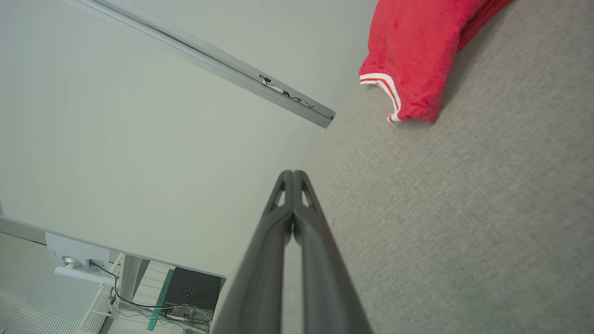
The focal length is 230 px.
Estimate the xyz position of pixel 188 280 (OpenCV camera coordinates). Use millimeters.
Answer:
(-996, 1090, 2077)

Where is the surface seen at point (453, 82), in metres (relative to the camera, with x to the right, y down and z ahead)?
(0.137, -0.071, 0.194)

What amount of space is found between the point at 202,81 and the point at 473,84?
648mm

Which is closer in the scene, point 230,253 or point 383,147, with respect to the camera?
point 383,147

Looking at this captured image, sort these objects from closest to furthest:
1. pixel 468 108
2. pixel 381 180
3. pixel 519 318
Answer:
pixel 519 318 → pixel 468 108 → pixel 381 180

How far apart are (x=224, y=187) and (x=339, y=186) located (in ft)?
2.198

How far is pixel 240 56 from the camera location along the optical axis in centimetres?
61.7

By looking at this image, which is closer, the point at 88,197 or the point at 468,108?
the point at 468,108

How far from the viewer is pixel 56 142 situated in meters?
0.727

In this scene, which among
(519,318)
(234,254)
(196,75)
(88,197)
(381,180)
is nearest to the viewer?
(519,318)

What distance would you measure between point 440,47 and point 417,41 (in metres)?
0.029

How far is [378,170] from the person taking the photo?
23.3 centimetres

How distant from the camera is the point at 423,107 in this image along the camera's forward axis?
190mm

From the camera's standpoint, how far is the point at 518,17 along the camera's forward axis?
16.2cm

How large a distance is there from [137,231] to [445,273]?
3.858 ft

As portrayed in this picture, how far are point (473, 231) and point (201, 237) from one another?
3.567 feet

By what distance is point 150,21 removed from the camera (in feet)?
1.838

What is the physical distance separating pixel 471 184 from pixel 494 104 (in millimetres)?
61

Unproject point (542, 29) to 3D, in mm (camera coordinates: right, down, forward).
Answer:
(169, -91, 144)

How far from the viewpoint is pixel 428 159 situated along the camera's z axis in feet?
0.610

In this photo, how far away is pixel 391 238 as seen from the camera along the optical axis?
0.615ft

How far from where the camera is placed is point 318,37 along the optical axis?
23.63 inches

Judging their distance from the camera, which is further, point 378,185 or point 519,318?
point 378,185
